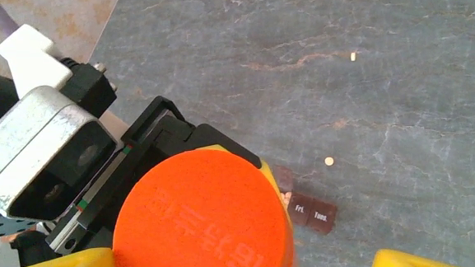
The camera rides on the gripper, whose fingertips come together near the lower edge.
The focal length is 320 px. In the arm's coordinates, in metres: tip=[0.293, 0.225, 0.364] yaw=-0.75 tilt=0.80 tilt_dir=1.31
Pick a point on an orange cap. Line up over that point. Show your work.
Orange cap: pixel (204, 242)
Going straight down, the gripper lands at: (244, 264)
Offset right in the image ≈ -0.005 m
Offset up in the image ≈ 0.007 m
Image right, in the arm's axes = (cos(yaw), sin(yaw)) = (cos(-0.75), sin(-0.75)) = (0.732, -0.682)
Image up, in the arm's axes = (-sin(yaw), cos(yaw)) = (0.682, 0.732)
Move = offset right × image right + offset up × image up = -0.005 × (0.732, -0.682) + 0.007 × (0.682, 0.732) = (0.001, 0.009) m
New position = tip + move = (0.293, 0.225) + (0.001, 0.009) = (0.294, 0.234) m
Length of the move = √(0.001² + 0.009²) = 0.009 m
Lined up already (within 0.02 m)? 0.009 < 0.02, so yes
